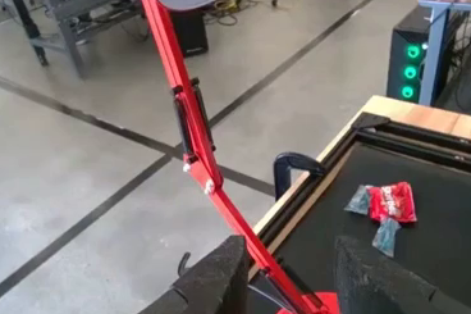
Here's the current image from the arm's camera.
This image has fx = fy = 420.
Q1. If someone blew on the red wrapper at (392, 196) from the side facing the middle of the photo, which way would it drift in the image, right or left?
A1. right

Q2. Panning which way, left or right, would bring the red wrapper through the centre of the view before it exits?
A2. right

